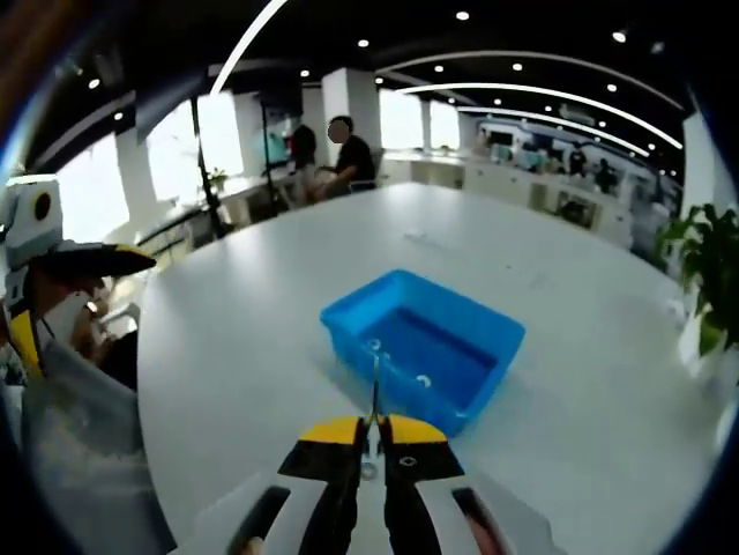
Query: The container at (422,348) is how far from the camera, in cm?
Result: Approximately 26.3 cm.
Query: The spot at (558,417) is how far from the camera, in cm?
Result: Approximately 16.7 cm.
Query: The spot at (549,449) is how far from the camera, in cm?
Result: Approximately 14.4 cm.
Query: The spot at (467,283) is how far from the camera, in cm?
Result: Approximately 36.6 cm.
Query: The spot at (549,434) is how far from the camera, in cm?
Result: Approximately 15.6 cm.
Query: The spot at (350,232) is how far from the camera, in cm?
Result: Approximately 56.2 cm.
